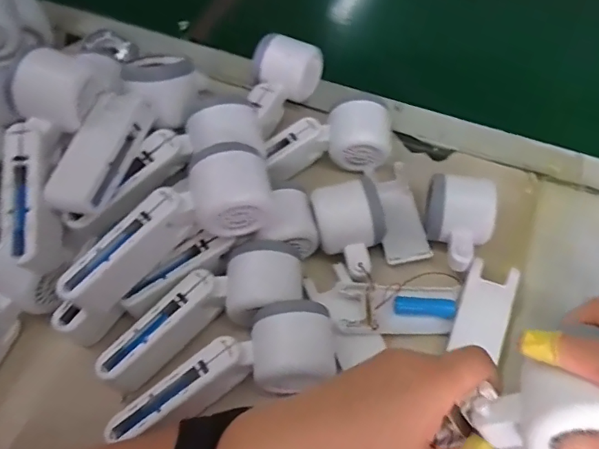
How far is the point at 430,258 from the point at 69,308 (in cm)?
28.1

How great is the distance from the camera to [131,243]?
363 millimetres

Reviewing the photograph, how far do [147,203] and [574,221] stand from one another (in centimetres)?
35.6

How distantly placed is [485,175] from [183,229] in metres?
0.28

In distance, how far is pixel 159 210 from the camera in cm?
36.8

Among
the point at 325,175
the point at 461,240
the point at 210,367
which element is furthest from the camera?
the point at 325,175

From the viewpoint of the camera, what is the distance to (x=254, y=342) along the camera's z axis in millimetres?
366

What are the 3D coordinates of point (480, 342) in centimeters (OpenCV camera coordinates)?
(13.9, 9.0, 37.4)

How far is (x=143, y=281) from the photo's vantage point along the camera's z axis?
39.3 cm

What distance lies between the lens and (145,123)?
0.39 meters

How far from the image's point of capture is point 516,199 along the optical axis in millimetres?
445

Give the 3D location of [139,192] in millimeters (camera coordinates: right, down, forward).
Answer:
(-120, -24, 395)

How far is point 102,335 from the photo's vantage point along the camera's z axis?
410 mm

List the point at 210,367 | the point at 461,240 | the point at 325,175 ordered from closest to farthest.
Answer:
1. the point at 210,367
2. the point at 461,240
3. the point at 325,175

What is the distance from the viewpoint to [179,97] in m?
0.42

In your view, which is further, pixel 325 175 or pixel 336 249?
pixel 325 175

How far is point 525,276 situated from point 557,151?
0.14 m

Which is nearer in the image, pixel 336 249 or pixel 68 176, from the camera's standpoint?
pixel 68 176

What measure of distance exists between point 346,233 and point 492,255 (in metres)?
0.13

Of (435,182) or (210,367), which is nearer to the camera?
(210,367)

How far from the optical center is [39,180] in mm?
359

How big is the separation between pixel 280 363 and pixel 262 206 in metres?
0.11

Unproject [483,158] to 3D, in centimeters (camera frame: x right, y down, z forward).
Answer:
(17.8, -6.4, 47.1)
